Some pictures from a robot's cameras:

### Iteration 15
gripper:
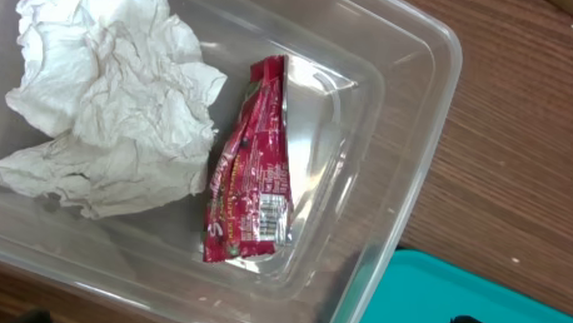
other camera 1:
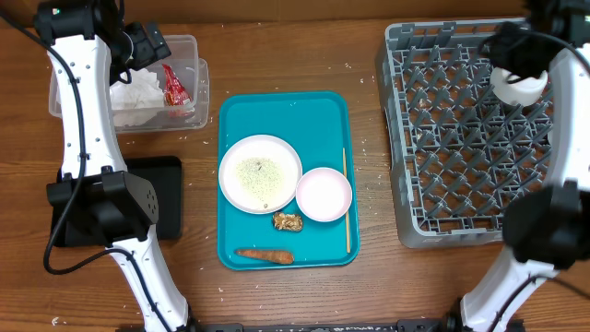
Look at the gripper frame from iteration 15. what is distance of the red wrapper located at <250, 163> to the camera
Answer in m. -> 0.262 meters

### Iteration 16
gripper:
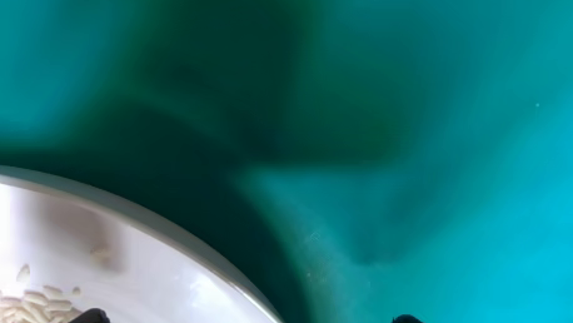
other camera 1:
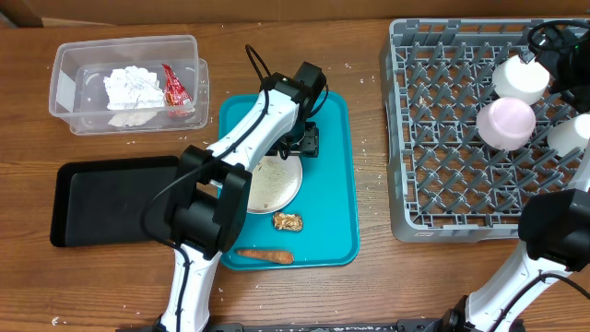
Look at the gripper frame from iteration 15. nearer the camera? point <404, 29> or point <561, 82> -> point <404, 29>
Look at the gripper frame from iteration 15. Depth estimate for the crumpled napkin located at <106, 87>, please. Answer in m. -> 0.239 meters
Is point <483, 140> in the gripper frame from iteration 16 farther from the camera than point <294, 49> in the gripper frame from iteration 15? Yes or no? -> no
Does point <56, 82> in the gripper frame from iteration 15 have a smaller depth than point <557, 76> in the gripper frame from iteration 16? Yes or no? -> no
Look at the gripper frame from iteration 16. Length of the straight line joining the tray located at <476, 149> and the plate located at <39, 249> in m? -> 0.111 meters
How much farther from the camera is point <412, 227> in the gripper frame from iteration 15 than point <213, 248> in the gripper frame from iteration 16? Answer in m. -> 0.227 meters
